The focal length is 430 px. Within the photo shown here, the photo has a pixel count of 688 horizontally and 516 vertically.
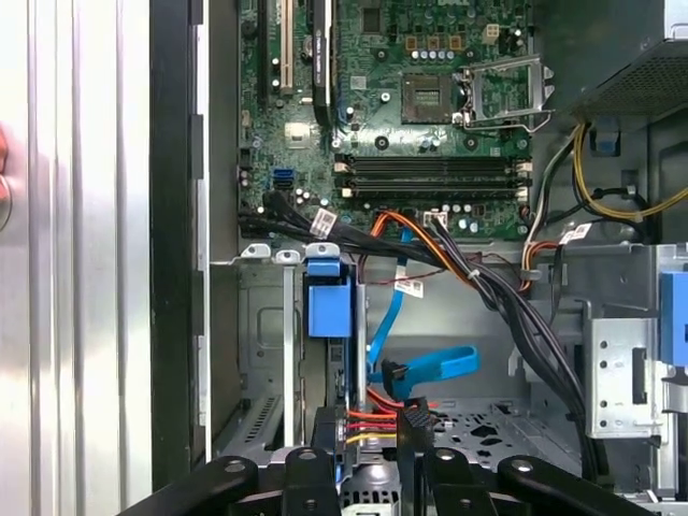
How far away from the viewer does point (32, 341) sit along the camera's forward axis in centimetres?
37.9

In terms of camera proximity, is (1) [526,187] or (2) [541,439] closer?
(2) [541,439]

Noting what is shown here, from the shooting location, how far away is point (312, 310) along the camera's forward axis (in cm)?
21.6

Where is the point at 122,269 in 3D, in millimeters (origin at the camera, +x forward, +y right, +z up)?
(380, -197, -6)

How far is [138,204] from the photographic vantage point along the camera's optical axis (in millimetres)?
380

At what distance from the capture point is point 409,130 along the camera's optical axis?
358 mm

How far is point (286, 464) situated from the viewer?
0.107 metres

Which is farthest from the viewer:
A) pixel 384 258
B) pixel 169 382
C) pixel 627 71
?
pixel 384 258

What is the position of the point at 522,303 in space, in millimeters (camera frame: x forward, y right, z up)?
(287, 122, -27)

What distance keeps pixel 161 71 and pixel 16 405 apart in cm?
34.9

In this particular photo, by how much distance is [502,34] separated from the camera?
0.356 m

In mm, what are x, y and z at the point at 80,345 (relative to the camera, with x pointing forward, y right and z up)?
(380, -235, -74)

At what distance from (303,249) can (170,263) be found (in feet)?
0.546

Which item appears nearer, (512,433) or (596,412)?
(596,412)

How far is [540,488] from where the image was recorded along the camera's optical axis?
0.330 feet

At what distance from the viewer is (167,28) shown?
0.662ft

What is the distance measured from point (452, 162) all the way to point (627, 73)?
0.130 m

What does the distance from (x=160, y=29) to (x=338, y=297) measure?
0.155 m

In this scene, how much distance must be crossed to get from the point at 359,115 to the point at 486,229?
0.143 meters

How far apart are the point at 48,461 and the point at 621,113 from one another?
0.563 metres

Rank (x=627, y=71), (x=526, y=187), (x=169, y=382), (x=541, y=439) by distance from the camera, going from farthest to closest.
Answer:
(x=526, y=187)
(x=541, y=439)
(x=627, y=71)
(x=169, y=382)

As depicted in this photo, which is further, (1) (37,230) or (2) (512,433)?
(1) (37,230)

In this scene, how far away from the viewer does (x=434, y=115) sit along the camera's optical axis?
0.357 metres
